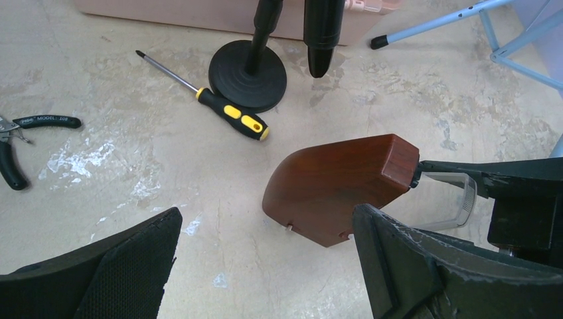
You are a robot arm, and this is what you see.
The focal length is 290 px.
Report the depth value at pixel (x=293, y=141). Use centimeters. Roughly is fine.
It's roughly 40 centimetres from the lens.

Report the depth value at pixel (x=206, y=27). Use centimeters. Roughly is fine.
It's roughly 40 centimetres from the lens.

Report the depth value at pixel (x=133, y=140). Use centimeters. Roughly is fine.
It's roughly 34 centimetres from the lens.

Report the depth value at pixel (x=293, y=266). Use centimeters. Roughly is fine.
It's roughly 36 centimetres from the lens.

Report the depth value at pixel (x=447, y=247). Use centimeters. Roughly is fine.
It's roughly 9 centimetres from the lens.

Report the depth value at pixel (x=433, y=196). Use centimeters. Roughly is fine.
It's roughly 44 centimetres from the lens.

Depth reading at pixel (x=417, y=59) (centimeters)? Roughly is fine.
It's roughly 51 centimetres from the lens.

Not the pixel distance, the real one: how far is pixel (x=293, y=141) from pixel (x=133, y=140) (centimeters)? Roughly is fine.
Looks like 20 centimetres.

